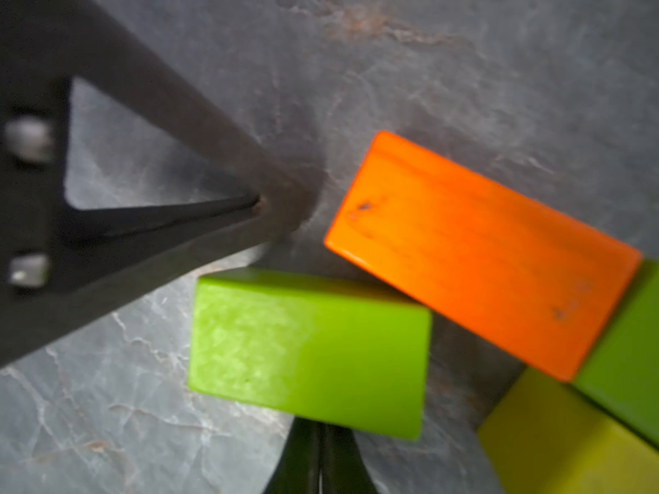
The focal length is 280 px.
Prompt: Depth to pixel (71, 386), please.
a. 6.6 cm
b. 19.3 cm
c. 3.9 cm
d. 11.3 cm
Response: d

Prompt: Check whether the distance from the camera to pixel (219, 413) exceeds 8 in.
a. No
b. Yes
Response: a

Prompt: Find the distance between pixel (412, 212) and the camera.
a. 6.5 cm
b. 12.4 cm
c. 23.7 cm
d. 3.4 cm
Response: a

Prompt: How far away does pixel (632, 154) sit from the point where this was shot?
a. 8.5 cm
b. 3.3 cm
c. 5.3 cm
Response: a

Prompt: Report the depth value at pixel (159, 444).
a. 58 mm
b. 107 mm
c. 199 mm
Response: b

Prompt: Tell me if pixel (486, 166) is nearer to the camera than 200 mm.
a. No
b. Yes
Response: b

